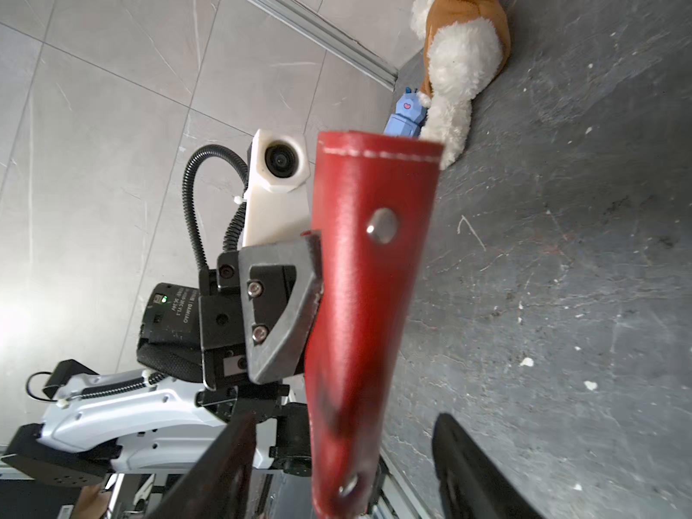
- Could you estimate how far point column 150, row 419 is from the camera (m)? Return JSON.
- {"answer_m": 0.283}
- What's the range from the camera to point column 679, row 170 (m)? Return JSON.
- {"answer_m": 0.216}
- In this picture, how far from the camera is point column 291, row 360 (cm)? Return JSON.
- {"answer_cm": 13.0}
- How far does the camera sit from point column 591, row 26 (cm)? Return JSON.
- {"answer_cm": 30.4}
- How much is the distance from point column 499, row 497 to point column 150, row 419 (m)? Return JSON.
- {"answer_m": 0.331}
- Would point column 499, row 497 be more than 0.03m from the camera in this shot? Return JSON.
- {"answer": true}
